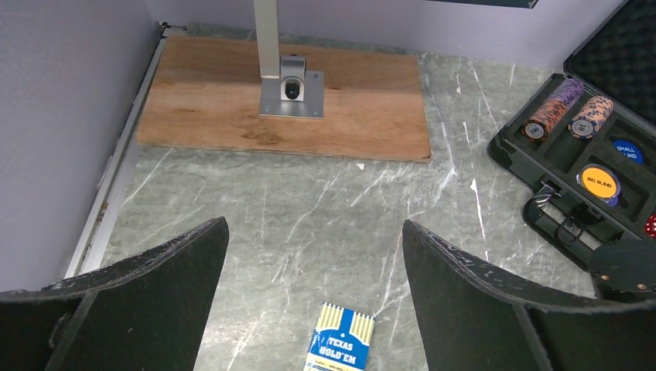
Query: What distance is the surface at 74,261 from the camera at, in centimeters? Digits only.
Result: 42.3
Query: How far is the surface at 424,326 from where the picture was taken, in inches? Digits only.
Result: 4.5
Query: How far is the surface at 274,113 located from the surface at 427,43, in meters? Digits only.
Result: 0.332
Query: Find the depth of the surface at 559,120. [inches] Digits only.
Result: 20.3
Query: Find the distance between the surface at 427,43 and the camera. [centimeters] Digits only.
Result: 62.8
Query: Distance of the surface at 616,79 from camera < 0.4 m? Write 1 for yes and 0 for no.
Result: 0
